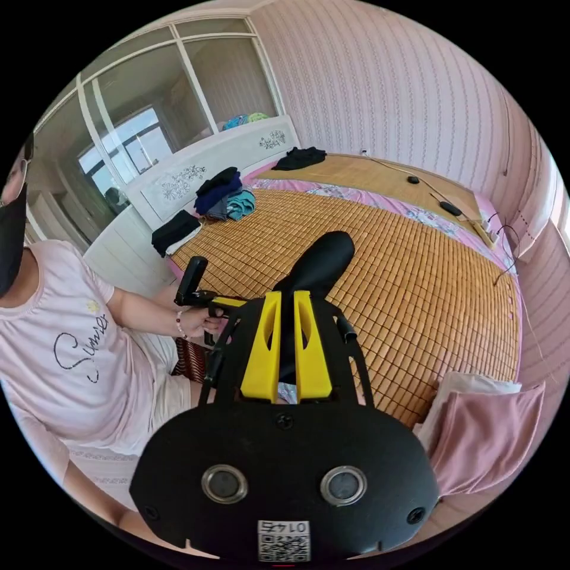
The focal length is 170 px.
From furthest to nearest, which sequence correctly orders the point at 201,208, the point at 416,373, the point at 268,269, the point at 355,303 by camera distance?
1. the point at 201,208
2. the point at 268,269
3. the point at 355,303
4. the point at 416,373

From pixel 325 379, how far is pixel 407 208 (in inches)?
39.76

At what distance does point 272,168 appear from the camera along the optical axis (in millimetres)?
1427

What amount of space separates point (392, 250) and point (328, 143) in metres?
1.752

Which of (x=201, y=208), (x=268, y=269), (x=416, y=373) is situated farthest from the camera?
(x=201, y=208)

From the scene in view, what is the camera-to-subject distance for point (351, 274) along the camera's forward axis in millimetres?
546

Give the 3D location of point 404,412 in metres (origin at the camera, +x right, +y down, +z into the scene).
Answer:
(0.292, 0.299, 0.286)

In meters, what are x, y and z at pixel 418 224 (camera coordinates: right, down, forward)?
(0.631, -0.317, 0.613)

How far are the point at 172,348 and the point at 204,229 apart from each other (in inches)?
31.10

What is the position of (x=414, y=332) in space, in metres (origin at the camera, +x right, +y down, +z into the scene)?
(0.367, 0.119, 0.388)

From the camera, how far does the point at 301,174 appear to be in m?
1.179

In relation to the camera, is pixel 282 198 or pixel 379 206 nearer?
pixel 379 206

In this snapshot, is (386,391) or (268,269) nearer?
(386,391)

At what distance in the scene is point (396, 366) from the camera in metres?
0.357

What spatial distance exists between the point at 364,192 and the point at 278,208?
53.2 centimetres

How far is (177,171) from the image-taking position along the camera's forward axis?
0.968 m

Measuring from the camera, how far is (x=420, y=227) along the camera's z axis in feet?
1.970

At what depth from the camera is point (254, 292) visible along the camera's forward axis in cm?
59.4

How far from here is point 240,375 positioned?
6.3 cm

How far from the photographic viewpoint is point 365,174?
0.997 m

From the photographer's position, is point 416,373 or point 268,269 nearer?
point 416,373

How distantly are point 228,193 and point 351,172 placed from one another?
3.082 feet

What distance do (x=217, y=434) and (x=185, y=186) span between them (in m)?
1.609
